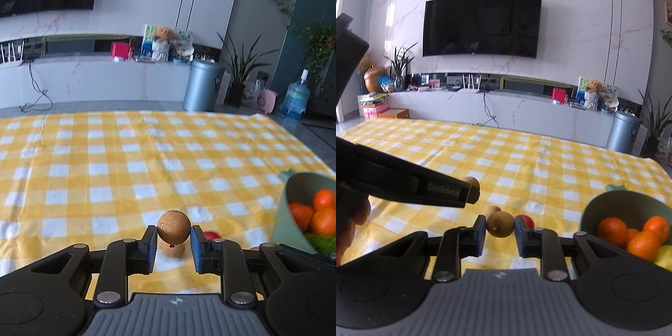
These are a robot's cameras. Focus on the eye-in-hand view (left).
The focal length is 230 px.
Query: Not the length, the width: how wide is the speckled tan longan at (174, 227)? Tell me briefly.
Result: To fit around the speckled tan longan at (174, 227), the fingers should spread 2.4 cm.
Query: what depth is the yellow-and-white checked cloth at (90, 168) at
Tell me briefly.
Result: The yellow-and-white checked cloth at (90, 168) appears at a camera distance of 33.4 cm.
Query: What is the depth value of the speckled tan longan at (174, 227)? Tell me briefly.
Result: From the viewpoint of this photo, the speckled tan longan at (174, 227) is 15.0 cm away.
